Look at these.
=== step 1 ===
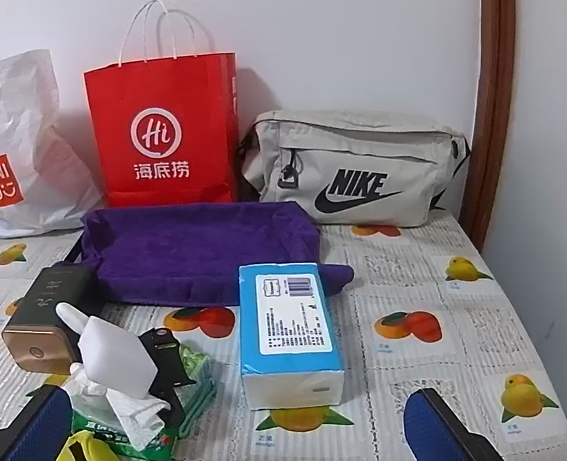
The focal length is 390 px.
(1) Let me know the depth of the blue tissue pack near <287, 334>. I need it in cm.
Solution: 34.8 centimeters, roughly.
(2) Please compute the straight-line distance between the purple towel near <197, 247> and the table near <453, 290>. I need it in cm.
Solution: 37.5 centimeters or so.
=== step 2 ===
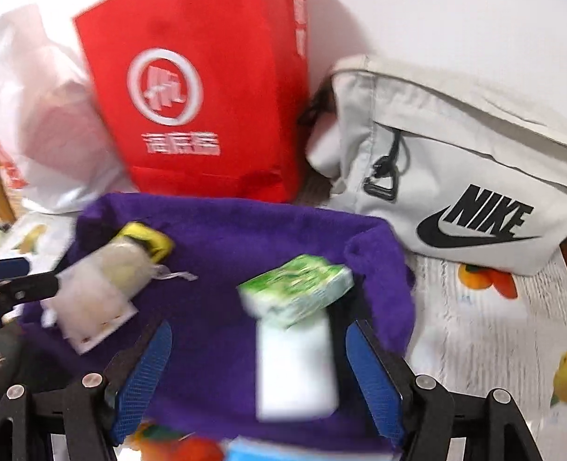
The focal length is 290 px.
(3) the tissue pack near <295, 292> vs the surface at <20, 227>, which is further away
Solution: The surface at <20, 227>, it's more distant.
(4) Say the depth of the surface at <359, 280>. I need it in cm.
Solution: The surface at <359, 280> sits about 23.1 centimeters away.
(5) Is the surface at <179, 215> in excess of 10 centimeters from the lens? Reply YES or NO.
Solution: YES
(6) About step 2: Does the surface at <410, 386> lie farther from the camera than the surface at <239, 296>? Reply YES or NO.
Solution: NO
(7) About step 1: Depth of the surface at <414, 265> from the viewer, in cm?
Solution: Roughly 55.8 centimeters.
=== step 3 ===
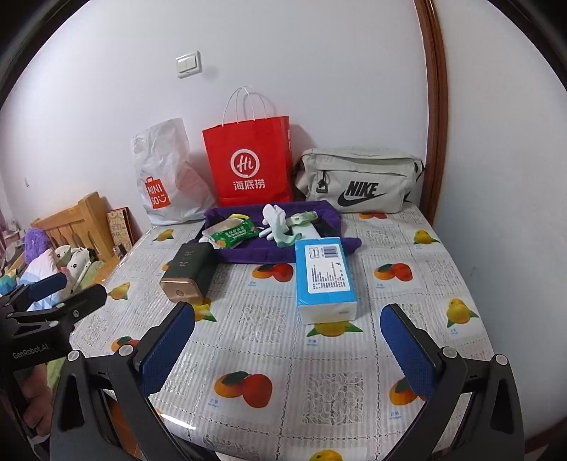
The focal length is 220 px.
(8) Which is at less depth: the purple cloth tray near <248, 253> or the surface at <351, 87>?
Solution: The closer one is the purple cloth tray near <248, 253>.
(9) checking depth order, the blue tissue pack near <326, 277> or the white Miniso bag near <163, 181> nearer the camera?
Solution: The blue tissue pack is the nearer one.
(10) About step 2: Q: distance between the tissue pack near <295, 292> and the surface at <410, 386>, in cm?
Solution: That's roughly 12.6 centimeters.
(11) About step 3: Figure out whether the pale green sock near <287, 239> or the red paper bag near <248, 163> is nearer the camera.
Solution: That would be the pale green sock.
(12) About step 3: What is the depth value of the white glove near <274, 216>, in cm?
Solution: Around 48.5 centimeters.
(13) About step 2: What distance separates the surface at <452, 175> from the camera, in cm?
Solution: It's about 21.5 centimeters away.
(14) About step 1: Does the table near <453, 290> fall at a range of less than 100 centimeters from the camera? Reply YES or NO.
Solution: YES
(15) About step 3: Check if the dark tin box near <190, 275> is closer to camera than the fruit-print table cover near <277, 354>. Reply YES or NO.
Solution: NO
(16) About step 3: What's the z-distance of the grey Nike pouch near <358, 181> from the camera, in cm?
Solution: Approximately 55.8 centimeters.
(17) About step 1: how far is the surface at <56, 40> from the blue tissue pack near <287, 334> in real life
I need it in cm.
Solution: roughly 70.0 centimeters
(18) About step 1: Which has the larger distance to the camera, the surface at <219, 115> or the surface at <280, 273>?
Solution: I think the surface at <219, 115>.
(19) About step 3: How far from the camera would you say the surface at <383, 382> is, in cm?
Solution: Somewhere near 23.5 centimeters.
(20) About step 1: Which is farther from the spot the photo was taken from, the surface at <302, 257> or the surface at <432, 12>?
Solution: My answer is the surface at <432, 12>.
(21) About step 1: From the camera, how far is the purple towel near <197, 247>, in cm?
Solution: Close to 57.7 centimeters.
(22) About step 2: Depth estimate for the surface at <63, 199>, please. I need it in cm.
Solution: 32.1 centimeters from the camera.
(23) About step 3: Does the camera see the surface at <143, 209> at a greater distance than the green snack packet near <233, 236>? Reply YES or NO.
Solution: YES
